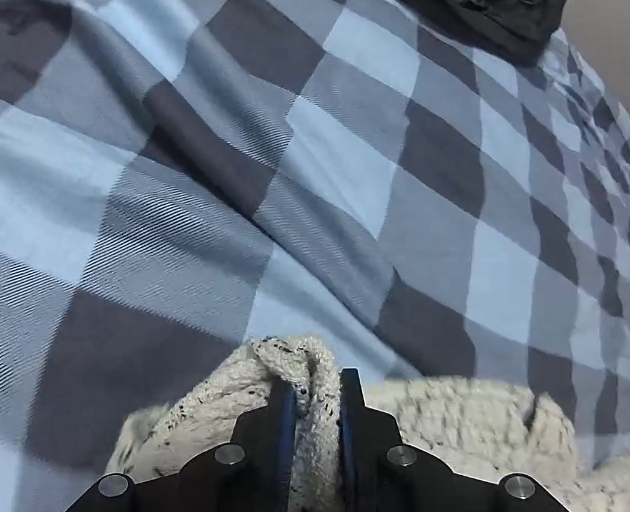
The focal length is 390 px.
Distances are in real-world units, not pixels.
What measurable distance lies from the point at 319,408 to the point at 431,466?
1.56 inches

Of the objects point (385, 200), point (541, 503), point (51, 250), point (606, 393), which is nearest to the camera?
point (541, 503)

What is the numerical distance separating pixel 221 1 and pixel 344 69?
0.338 feet

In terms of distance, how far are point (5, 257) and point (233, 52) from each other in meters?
0.172

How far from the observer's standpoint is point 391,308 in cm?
21.4

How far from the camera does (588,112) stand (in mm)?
567

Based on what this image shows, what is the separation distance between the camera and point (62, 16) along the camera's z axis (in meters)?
0.163

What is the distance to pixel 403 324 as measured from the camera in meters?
0.216

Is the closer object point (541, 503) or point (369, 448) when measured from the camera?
point (541, 503)

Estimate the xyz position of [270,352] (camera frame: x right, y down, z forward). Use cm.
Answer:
(-1.4, 3.0, 11.5)

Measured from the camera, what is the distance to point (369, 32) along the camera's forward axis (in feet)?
0.982

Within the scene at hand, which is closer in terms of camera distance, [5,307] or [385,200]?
[5,307]

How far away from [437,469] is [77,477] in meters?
0.143

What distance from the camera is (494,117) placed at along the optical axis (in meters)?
0.355

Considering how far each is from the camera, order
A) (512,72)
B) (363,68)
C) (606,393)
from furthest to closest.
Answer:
(512,72) → (606,393) → (363,68)

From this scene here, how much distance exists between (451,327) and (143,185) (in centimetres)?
19.8

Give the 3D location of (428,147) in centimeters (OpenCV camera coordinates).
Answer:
(8.6, -8.4, 27.7)

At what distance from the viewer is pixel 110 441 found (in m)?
0.132

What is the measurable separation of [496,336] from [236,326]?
190 millimetres

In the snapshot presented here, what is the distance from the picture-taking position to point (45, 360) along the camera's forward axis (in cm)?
13.0

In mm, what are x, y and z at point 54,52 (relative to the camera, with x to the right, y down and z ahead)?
(-150, -120, 162)

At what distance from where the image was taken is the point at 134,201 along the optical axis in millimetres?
167

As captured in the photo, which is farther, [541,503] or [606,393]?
[606,393]
